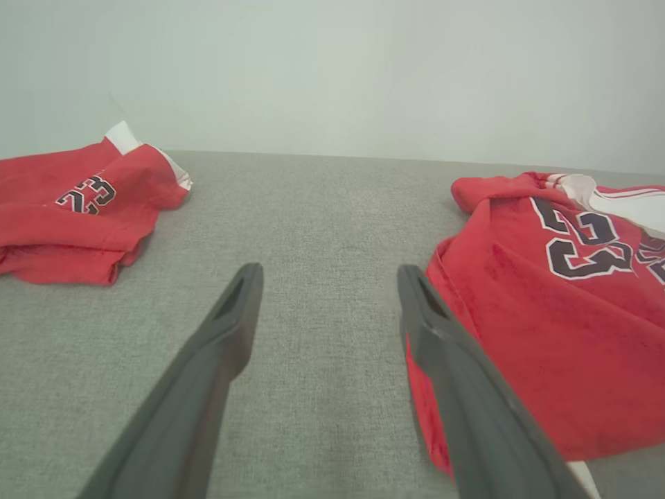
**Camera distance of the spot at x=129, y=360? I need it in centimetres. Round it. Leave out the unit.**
18

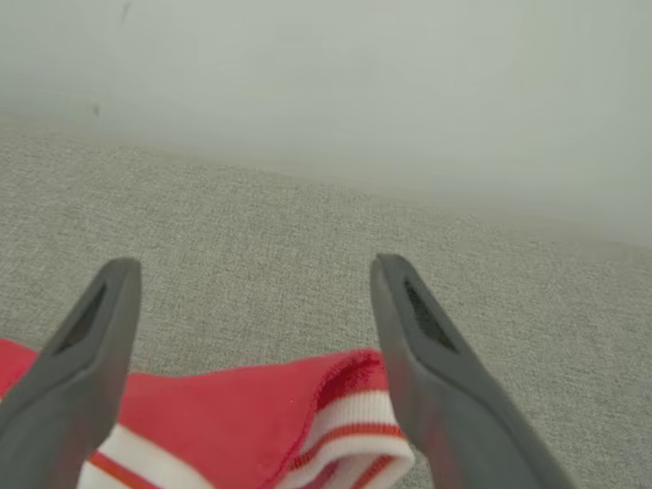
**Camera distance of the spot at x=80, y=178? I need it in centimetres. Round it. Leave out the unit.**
27

